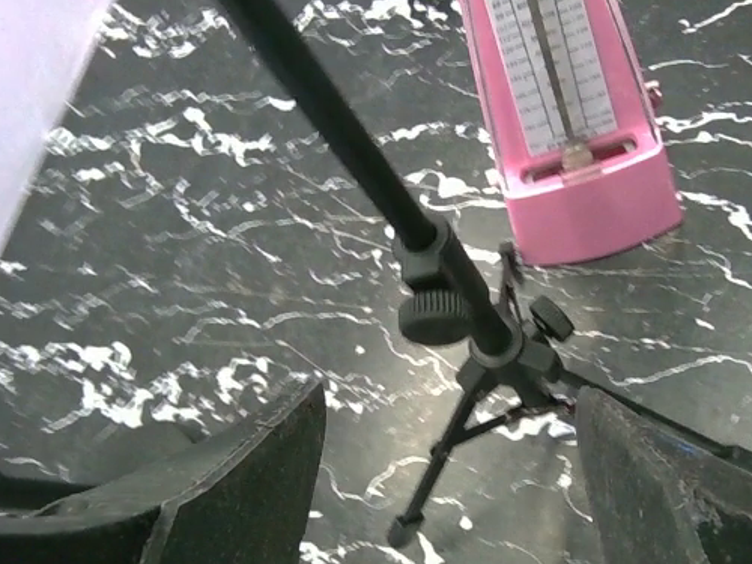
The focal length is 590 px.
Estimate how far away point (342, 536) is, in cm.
33.7
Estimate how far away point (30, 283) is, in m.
0.514
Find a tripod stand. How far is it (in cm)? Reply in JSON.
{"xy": [448, 307], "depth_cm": 17.3}
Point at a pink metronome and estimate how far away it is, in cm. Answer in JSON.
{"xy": [569, 104], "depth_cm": 26.1}
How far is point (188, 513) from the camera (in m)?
0.074
